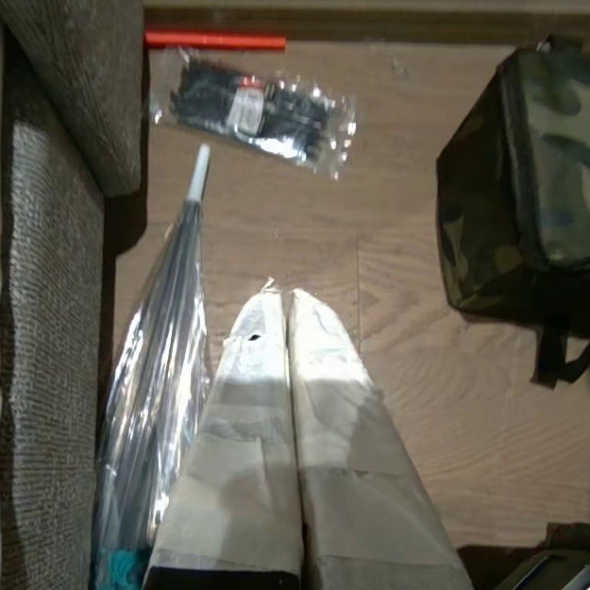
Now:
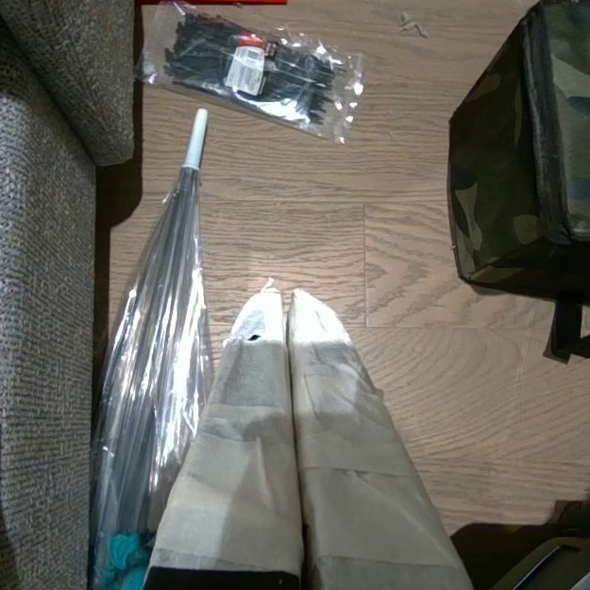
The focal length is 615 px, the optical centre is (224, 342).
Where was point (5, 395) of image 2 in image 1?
[19, 397]
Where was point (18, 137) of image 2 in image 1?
[37, 162]
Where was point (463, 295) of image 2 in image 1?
[452, 322]
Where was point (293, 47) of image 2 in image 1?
[290, 89]
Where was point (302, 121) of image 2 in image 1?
[299, 158]
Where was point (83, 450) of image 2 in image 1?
[87, 464]
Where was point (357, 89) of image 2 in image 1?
[350, 128]
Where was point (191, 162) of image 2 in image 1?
[193, 195]
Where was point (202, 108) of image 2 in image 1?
[204, 145]
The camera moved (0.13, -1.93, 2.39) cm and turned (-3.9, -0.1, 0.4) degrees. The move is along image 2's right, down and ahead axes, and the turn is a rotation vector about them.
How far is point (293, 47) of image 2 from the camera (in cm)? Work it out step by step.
In image 1: (290, 89)
Lens distortion: small
With the camera's turn undone = (290, 89) rotated by (3.9, 0.1, -0.4) degrees = (291, 38)
Shift in y = 38 - 47 = -9 px, too small to triangulate
Estimated depth ≈ 66.9 cm
